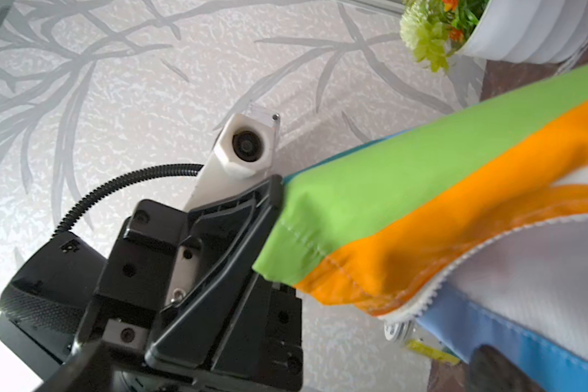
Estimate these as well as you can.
### Left/right offset of the white flower pot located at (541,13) with respect to the end effector?
10.8 in right.

### up or down in the cam view to aim at the white flower pot
Up.

